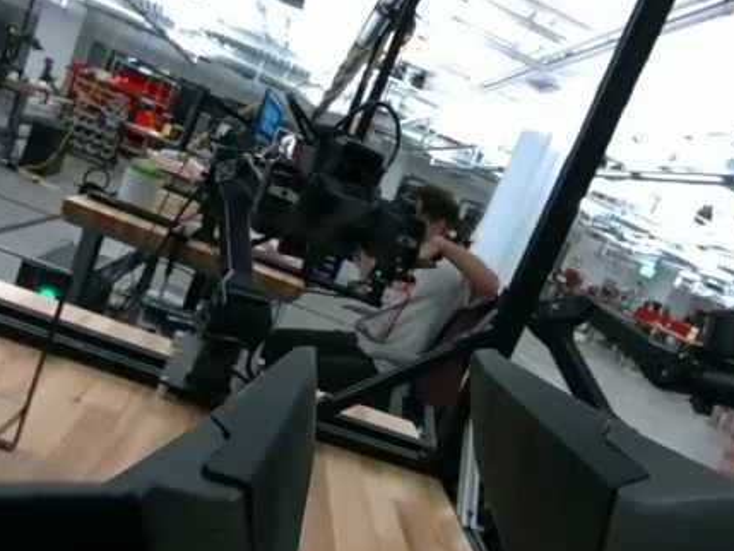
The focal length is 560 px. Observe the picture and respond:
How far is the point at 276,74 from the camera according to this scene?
472.5 centimetres

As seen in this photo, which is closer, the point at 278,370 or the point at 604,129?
the point at 278,370

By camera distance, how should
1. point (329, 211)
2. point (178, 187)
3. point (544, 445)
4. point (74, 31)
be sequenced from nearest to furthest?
point (544, 445)
point (329, 211)
point (178, 187)
point (74, 31)

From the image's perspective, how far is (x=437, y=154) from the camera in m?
4.924

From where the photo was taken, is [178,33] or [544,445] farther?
[178,33]

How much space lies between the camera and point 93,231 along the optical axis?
1.752 meters

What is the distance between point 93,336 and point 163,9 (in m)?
4.700

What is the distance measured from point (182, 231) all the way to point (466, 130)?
359.2 cm

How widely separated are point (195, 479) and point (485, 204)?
16.575ft

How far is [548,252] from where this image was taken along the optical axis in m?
0.766

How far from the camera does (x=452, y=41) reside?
15.510ft

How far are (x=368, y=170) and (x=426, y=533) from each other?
1.425 feet

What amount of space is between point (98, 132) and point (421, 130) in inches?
110.02

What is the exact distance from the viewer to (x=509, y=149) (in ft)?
16.008

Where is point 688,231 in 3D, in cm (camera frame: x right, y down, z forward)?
(278.3, -37.7, 486.0)

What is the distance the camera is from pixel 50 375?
0.656 metres

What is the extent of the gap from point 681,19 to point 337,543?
12.809ft

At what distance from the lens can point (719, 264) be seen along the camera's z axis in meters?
4.802

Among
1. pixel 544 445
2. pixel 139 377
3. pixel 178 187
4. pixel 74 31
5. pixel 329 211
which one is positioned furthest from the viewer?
pixel 74 31

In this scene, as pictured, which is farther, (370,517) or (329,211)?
(370,517)

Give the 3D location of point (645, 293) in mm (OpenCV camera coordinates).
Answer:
(2486, 161, 5003)

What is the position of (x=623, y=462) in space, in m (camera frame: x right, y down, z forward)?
(0.030, 0.022, 0.065)

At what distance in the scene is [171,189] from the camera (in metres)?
1.998
